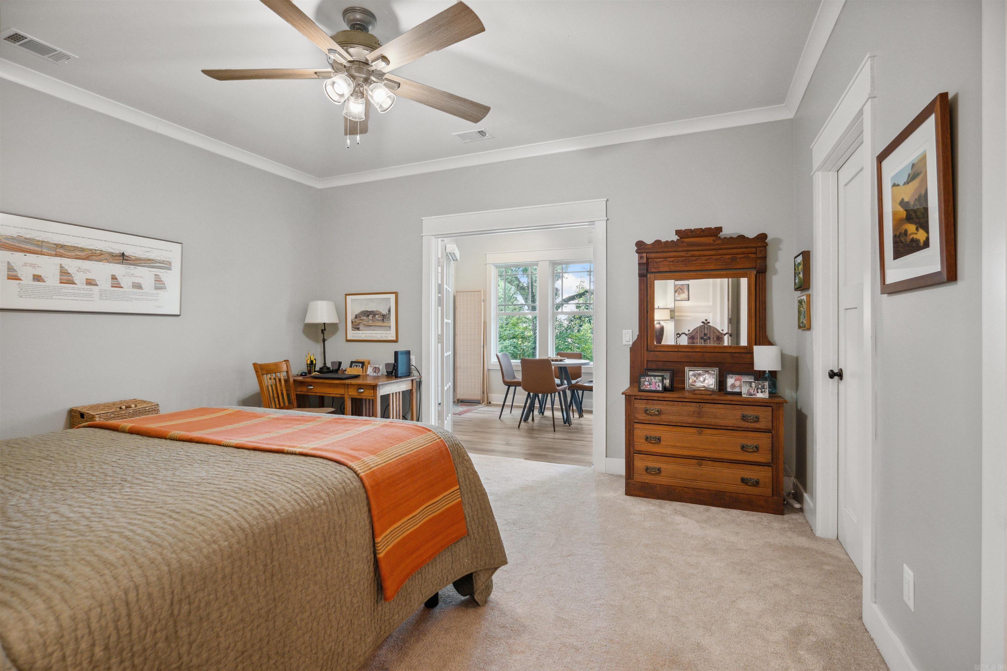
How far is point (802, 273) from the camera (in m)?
2.747
